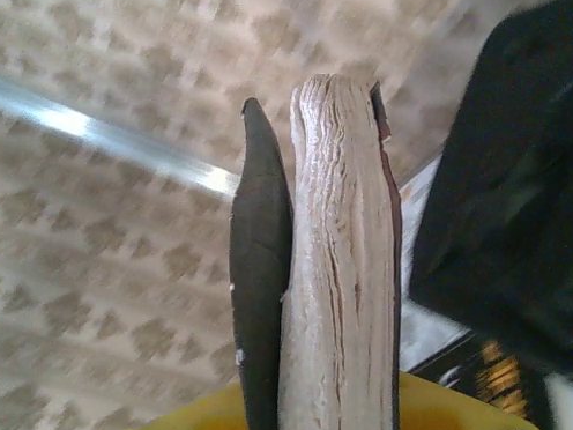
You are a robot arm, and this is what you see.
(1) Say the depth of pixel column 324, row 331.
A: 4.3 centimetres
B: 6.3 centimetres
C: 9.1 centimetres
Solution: B
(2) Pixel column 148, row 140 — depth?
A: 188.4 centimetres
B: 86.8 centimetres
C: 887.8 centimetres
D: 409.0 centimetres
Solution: B
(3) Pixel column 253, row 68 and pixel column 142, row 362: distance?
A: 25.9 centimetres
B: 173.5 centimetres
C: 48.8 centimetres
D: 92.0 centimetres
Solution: C
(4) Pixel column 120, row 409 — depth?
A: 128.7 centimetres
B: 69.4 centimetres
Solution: B
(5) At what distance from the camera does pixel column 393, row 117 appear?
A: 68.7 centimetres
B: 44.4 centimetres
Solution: A
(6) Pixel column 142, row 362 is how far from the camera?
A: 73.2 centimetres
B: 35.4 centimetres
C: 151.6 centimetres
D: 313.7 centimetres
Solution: A
